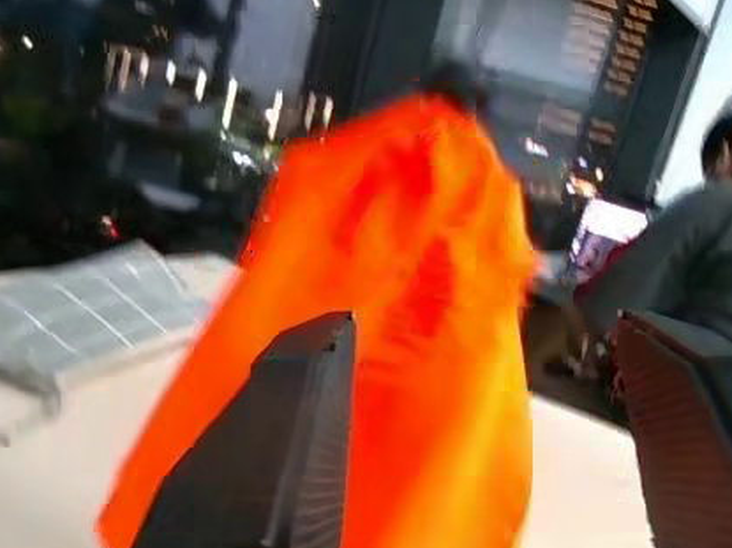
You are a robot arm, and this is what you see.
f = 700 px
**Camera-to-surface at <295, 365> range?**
7.9 centimeters

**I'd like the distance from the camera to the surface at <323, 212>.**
17.6 centimeters

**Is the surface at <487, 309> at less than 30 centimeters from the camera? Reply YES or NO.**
YES

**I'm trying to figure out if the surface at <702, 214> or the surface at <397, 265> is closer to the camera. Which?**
the surface at <397, 265>

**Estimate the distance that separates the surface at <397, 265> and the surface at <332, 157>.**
3.5 centimeters

